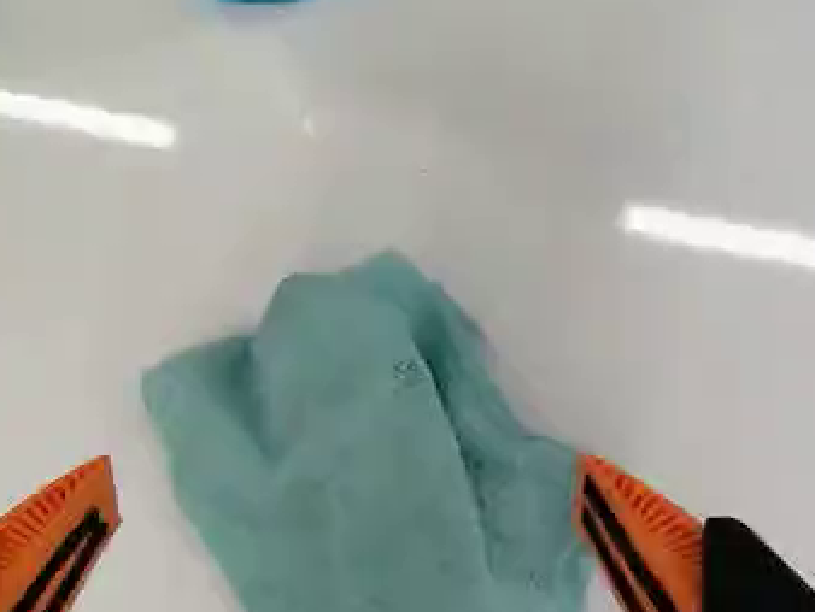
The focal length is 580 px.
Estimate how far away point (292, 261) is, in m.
0.294
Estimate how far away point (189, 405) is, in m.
0.263
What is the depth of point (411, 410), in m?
0.236
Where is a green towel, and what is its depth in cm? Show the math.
Position in the image: (360, 483)
Opposite edges: (246, 610), (526, 430)
Apparent size = √((526 - 246)² + (610 - 430)²) = 333 px
True size ≈ 14.8 cm
Depth = focal length × true size / apparent size = 580 × 14.8 / 333 = 25.8 cm
